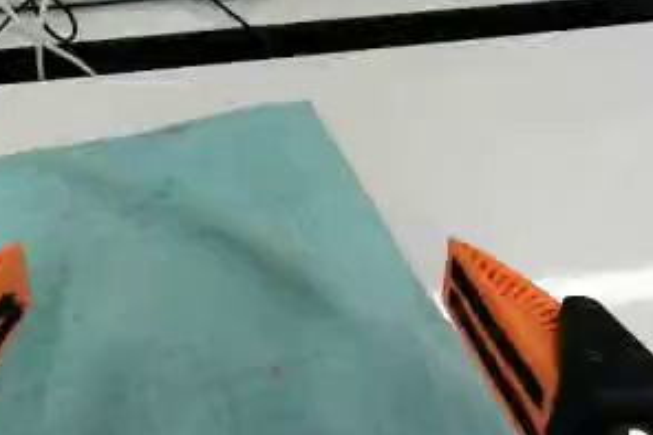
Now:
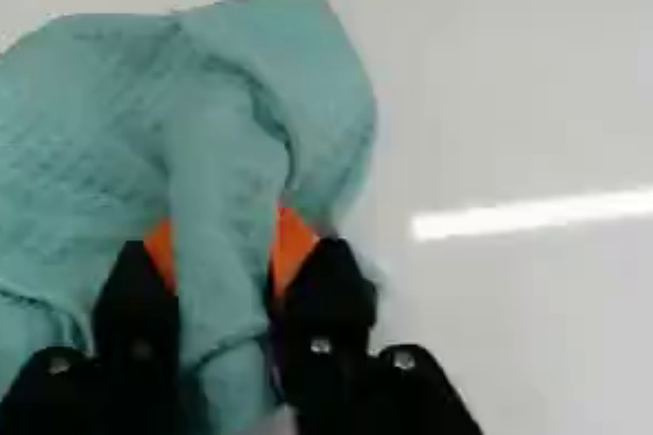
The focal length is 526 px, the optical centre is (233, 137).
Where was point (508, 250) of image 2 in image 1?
hidden
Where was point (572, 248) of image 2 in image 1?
hidden
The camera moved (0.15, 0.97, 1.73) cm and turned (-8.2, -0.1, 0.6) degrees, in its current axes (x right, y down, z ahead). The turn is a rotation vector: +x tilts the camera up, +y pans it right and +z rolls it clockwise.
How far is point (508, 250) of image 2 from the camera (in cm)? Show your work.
In image 1: hidden, so can't triangulate
Depth by eye ≈ 20.1 cm
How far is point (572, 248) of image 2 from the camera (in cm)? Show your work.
In image 1: hidden, so can't triangulate
Depth by eye ≈ 20.1 cm
